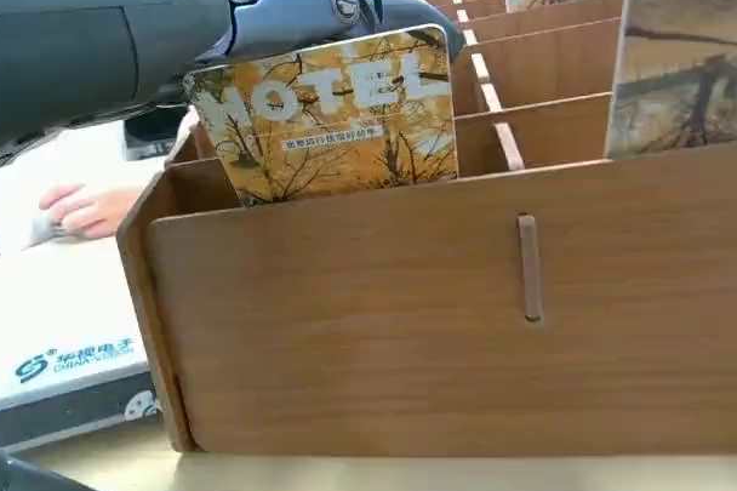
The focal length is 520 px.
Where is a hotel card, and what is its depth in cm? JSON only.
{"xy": [327, 116], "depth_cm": 11.6}
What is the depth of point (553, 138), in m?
0.135
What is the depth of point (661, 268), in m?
0.110
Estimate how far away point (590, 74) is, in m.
0.172
